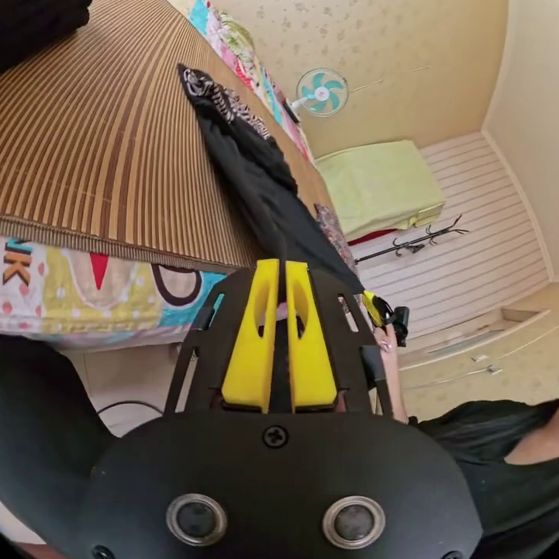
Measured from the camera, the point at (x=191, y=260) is 25.6 centimeters away.
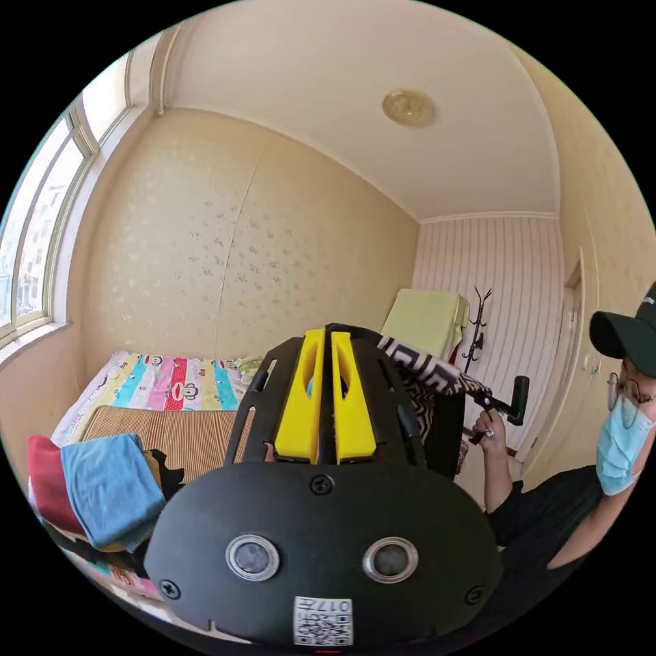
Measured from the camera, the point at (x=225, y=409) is 102.1 centimeters away.
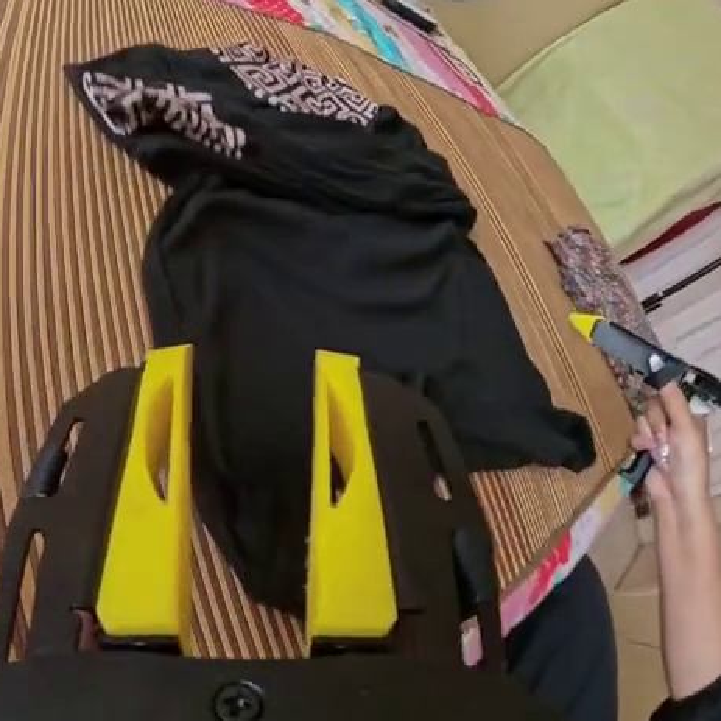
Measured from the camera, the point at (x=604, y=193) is 178.9 centimeters away.
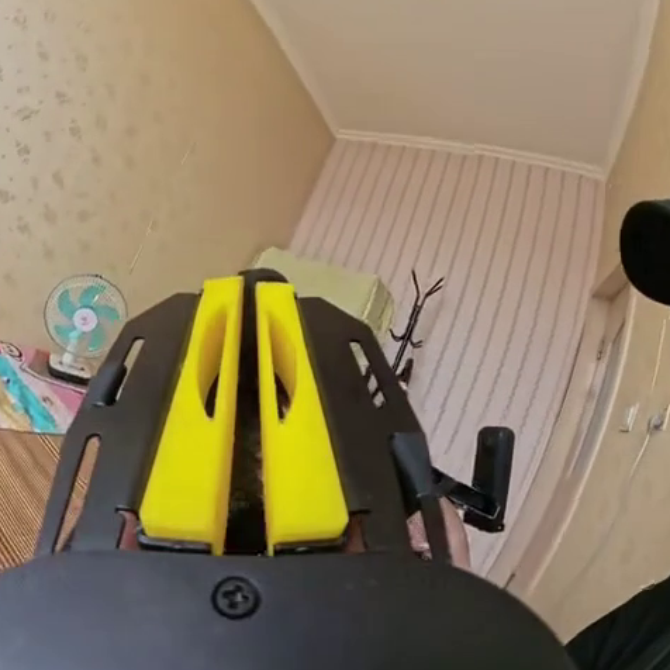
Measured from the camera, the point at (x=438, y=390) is 249.6 centimeters away.
